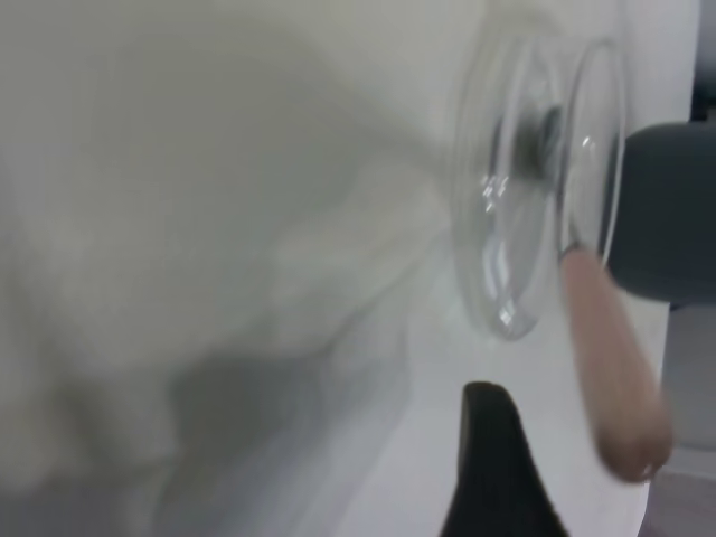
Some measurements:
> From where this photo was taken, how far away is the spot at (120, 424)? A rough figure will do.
That's 0.09 m.
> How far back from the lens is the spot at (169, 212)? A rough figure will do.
Estimated at 0.09 m.
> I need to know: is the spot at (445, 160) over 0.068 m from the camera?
yes
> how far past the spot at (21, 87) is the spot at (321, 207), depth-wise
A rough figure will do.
The spot at (321, 207) is 0.05 m farther back.
